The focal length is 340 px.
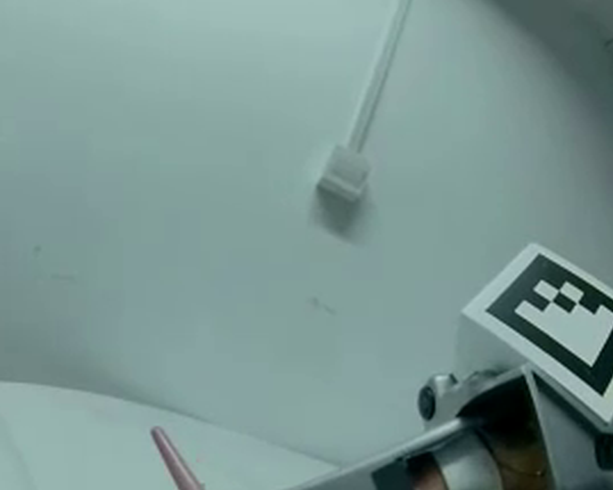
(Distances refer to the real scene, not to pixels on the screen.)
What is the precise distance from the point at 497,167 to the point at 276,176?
1.889 feet

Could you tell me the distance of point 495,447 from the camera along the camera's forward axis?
109mm

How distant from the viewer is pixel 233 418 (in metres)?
0.616

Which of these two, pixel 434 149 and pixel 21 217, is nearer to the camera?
pixel 21 217

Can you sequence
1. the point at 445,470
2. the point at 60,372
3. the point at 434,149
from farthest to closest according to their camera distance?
the point at 434,149 → the point at 60,372 → the point at 445,470

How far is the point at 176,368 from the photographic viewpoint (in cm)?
60.0

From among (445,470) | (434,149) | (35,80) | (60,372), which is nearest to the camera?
(445,470)

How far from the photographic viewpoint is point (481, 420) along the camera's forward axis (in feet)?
0.370

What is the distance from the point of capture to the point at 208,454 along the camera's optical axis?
18.01 inches

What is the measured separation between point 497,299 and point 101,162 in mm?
696

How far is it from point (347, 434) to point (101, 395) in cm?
53.8

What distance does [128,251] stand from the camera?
60.7cm

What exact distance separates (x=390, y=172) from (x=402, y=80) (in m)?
0.233

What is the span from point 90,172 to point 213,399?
517 mm

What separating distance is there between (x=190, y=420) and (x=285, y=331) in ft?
0.863

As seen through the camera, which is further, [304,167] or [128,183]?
[304,167]

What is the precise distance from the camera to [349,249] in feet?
2.417

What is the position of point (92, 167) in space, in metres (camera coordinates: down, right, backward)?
(-0.173, -0.400, -0.609)

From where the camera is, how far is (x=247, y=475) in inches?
17.48

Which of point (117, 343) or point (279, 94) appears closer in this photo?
point (117, 343)

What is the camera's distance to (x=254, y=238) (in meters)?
0.681

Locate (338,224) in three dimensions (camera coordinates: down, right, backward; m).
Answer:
(-0.043, 0.065, -0.736)

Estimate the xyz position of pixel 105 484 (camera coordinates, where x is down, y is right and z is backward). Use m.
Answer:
(0.256, -0.219, -0.273)
